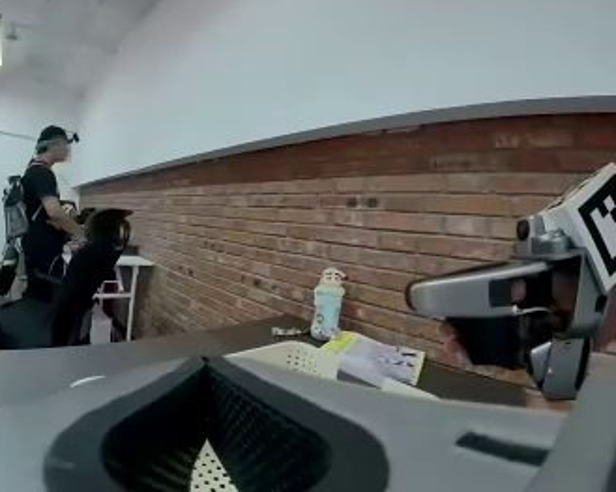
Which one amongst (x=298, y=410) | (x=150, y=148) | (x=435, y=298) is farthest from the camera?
(x=150, y=148)

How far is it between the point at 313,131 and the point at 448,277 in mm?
853

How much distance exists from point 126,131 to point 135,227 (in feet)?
2.800

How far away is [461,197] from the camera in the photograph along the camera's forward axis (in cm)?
82.6

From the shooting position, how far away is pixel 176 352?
61.2 centimetres

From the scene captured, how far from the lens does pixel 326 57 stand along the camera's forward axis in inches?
35.53

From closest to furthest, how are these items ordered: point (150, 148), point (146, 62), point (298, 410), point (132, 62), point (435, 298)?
point (298, 410) < point (435, 298) < point (150, 148) < point (146, 62) < point (132, 62)

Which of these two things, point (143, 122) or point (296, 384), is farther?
point (143, 122)

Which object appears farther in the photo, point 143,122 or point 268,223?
point 143,122

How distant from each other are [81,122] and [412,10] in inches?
187.57

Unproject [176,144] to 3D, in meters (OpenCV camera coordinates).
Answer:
(-0.715, -0.583, 1.420)

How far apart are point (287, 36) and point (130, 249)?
6.020 ft

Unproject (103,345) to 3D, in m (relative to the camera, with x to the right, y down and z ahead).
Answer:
(-0.455, 0.252, 0.531)

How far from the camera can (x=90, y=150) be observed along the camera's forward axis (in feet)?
8.653

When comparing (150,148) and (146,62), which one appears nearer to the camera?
(150,148)

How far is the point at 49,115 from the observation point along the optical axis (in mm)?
2853

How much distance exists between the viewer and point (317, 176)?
1086mm

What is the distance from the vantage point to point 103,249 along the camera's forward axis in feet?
3.256

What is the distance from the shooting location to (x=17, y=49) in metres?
1.839

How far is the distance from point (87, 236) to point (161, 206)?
34.94 inches

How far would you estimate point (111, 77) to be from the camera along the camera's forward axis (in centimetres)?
238.5

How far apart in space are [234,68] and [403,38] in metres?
0.783

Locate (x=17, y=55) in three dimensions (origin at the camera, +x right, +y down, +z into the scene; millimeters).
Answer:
(-3677, -2665, 1940)
